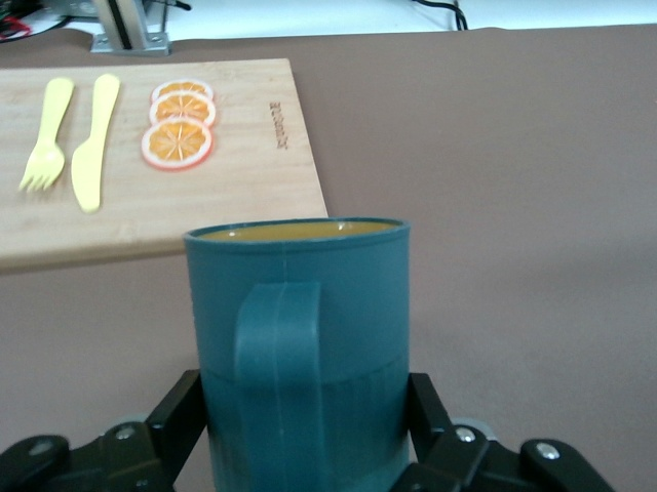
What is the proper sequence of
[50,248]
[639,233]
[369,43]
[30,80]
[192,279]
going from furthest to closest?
[369,43], [30,80], [639,233], [50,248], [192,279]

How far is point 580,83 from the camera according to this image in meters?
0.471

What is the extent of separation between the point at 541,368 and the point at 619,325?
0.240 feet

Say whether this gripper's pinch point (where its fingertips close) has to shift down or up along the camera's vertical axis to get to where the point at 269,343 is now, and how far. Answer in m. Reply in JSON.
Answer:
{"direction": "up", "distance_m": 0.040}

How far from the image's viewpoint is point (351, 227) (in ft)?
0.578

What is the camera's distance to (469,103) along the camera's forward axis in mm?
429

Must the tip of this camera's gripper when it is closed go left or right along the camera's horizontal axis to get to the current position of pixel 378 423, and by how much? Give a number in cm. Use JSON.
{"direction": "right", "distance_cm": 2.5}

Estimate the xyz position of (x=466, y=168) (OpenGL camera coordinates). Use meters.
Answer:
(0.123, 0.075, -0.362)

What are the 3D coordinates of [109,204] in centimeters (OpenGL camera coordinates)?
(-16.2, 3.4, -28.8)

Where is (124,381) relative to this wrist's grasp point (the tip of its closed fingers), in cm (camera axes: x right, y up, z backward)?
(-11.0, -1.4, -6.5)

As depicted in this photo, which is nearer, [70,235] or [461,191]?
[70,235]

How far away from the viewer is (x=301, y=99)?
1.349ft

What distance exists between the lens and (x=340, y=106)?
40.9 centimetres

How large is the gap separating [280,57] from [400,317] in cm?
42.6

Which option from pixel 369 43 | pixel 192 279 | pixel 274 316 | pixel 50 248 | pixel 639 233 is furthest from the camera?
pixel 369 43

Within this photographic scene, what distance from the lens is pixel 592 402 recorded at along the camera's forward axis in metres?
0.238

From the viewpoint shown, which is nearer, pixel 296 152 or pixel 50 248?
pixel 50 248

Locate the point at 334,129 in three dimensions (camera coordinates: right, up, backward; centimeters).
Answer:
(0.2, 11.7, -38.4)

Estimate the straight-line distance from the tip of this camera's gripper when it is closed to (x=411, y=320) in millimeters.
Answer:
120

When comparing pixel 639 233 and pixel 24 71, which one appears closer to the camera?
pixel 639 233

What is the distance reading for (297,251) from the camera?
10.5cm

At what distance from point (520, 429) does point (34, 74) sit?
50.7cm

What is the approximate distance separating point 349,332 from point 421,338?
157 mm

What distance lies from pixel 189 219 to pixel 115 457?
208 mm

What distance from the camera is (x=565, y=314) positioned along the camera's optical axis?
27.5cm

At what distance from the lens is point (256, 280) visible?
10.7 centimetres

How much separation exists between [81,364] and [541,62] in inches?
22.72
